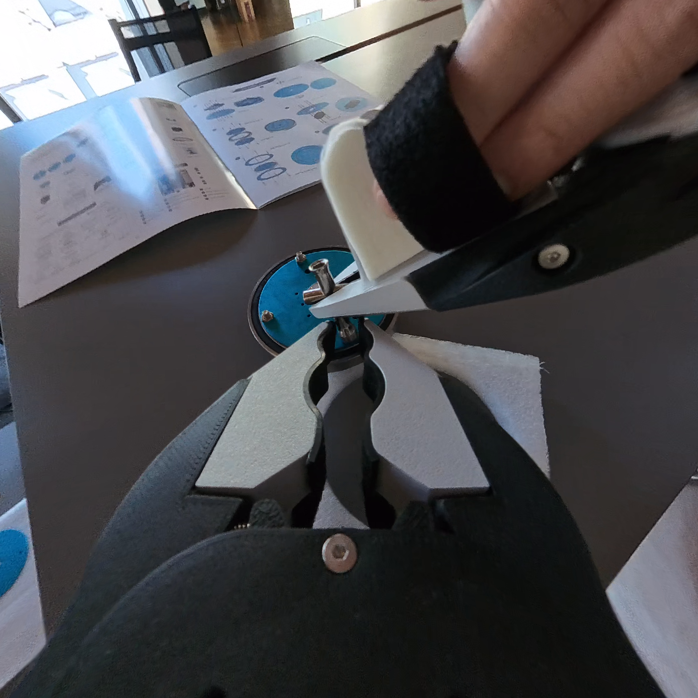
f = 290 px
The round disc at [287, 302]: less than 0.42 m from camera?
Yes.
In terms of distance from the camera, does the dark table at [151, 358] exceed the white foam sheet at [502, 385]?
Yes.
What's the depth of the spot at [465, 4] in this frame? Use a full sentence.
Along the camera's viewing axis, the spot at [465, 4] is 0.072 m out.
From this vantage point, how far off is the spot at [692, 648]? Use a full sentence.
The estimated depth of the spot at [692, 648] from the camera is 0.112 m.
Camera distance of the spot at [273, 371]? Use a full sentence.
In this image, the depth of the spot at [273, 371] is roughly 0.099 m.
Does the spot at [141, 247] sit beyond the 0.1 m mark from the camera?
Yes.
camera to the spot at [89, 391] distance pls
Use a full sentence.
The distance between the lens and the spot at [89, 391] is 0.188 m.
